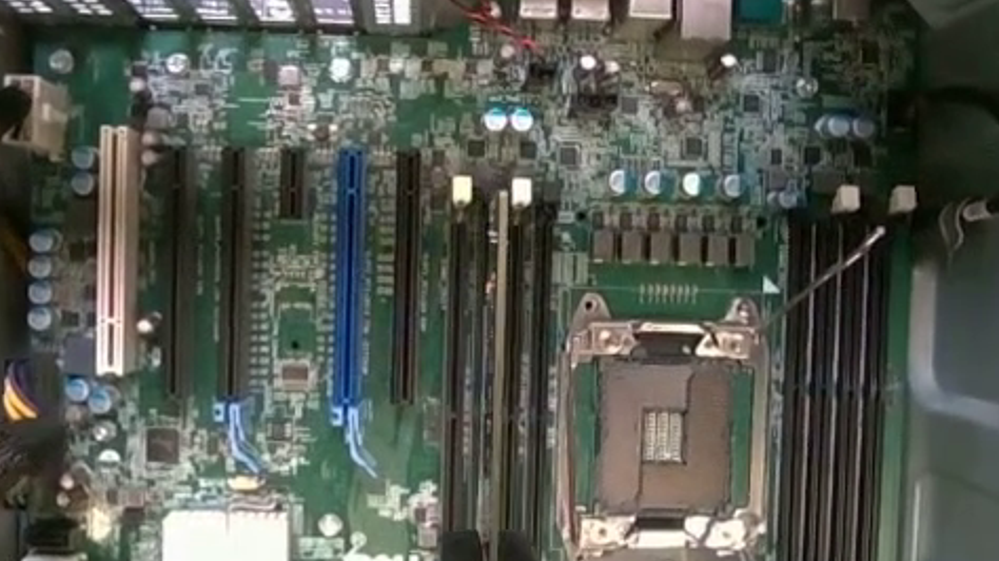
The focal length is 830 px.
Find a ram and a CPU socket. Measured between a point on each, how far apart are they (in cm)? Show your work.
Ram: pixel (500, 359), depth ≈ 30.1 cm
CPU socket: pixel (664, 418), depth ≈ 30.4 cm
Difference across the image ≈ 6.4 cm
Depth difference = 30.4 - 30.1 = 0.3 cm
Total distance = sqrt(difference across the image^2 + depth difference^2) = sqrt(6.4^2 + 0.3^2) = 6.4 cm
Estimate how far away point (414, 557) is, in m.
0.30
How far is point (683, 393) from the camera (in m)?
0.30
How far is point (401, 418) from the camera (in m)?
0.30
